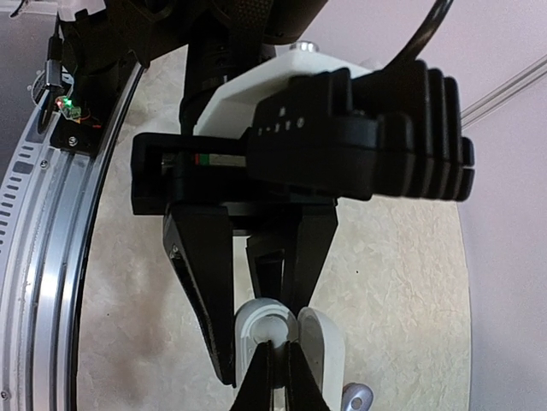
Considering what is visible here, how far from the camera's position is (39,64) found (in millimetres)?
305

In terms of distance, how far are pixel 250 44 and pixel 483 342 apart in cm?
69.8

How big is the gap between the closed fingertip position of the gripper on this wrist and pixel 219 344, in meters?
0.026

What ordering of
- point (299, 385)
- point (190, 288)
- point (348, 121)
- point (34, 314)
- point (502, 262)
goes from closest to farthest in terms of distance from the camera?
point (348, 121)
point (299, 385)
point (190, 288)
point (34, 314)
point (502, 262)

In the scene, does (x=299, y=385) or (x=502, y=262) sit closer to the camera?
(x=299, y=385)

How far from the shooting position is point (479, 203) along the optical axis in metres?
0.573

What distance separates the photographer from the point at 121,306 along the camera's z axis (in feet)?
0.893

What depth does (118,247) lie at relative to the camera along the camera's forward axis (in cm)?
29.2

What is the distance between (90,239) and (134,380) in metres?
0.164

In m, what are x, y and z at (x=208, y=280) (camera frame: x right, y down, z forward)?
(-0.024, 0.028, 0.102)

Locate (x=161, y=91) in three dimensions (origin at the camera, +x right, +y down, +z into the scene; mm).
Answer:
(-164, -164, 381)

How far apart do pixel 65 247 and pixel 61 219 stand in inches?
1.27

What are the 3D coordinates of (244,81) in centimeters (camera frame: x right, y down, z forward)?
(-0.8, -3.4, 7.6)

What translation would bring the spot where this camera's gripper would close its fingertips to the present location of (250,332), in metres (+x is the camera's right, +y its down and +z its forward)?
(-0.010, -0.006, 0.007)

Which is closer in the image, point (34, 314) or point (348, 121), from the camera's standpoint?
point (348, 121)

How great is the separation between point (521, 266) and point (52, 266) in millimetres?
779

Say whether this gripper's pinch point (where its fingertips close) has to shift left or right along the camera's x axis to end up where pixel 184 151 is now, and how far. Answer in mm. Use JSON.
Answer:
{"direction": "left", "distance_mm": 35}

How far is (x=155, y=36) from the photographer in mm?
147

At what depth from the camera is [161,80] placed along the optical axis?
38.8 centimetres

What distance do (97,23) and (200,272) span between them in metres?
0.261

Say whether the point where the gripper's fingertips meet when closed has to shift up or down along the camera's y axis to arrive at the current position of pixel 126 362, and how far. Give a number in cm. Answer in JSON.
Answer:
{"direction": "down", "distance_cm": 11.6}

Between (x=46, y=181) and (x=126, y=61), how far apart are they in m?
0.207

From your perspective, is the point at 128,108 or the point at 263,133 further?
the point at 128,108

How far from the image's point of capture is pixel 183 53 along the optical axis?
0.424m

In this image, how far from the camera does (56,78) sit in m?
0.202

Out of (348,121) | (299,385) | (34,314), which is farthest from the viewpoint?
(34,314)

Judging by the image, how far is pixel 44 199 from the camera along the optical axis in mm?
267
